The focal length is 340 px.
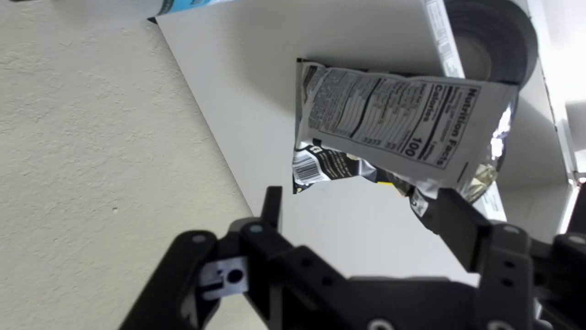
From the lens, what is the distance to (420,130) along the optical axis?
191 mm

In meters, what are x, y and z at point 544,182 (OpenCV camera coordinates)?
(0.349, 0.022, 0.469)

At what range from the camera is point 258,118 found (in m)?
0.383

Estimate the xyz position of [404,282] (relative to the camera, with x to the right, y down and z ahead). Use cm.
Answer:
(3.1, 3.3, 9.5)

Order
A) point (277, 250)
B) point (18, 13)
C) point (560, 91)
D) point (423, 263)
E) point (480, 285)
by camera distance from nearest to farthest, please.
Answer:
point (480, 285) < point (277, 250) < point (423, 263) < point (18, 13) < point (560, 91)

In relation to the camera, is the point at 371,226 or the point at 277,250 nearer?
the point at 277,250

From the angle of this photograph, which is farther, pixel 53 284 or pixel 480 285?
pixel 53 284

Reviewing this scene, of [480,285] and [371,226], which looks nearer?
[480,285]

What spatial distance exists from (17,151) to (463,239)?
1.430ft

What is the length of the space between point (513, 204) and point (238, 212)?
391 mm

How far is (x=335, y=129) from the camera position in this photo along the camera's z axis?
0.234 m

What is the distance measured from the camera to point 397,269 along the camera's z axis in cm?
35.0

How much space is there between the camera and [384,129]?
20.8 centimetres

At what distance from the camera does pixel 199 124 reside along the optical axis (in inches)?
17.49

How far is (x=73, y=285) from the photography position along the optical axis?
15.78 inches

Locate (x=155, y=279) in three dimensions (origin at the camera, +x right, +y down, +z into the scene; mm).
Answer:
(-38, 31, 92)

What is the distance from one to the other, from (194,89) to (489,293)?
41.0cm

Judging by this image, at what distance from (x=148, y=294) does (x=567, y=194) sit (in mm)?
534

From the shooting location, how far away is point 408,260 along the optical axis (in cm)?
33.5

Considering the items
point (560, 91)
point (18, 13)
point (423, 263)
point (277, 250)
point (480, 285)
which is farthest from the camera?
point (560, 91)

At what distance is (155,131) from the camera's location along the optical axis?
0.421 meters

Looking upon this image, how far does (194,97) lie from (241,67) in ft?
0.363
